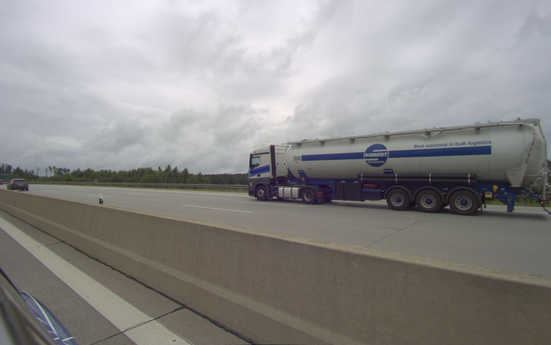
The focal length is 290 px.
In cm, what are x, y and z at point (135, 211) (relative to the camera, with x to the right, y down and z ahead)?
(-715, 203, 1513)

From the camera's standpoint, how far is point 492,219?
34.9 feet

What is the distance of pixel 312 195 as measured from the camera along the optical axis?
16772mm

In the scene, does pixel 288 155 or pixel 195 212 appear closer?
pixel 195 212

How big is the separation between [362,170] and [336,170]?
4.72ft

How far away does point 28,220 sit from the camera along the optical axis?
924 cm

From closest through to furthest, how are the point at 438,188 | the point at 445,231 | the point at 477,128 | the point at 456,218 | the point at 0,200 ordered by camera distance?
1. the point at 445,231
2. the point at 456,218
3. the point at 477,128
4. the point at 438,188
5. the point at 0,200

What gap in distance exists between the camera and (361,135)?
15.7m

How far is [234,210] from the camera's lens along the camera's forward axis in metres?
14.8

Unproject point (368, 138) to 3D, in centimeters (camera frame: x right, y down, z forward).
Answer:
(508, -169, 1497)

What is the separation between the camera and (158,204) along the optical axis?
1890 cm

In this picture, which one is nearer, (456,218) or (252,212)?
(456,218)

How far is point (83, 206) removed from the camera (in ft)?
59.0

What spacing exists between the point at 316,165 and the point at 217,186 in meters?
17.0

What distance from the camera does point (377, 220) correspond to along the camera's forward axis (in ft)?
35.4

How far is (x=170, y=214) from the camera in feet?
44.2

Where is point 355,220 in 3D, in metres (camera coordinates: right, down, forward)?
(3.18, 1.81, 10.83)

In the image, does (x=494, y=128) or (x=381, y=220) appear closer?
(x=381, y=220)

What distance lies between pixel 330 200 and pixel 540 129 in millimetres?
9473

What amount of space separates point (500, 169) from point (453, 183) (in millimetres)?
1731

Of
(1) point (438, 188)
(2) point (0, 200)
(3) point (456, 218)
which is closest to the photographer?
(3) point (456, 218)

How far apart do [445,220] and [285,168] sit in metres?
9.49

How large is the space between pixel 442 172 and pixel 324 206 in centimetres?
626
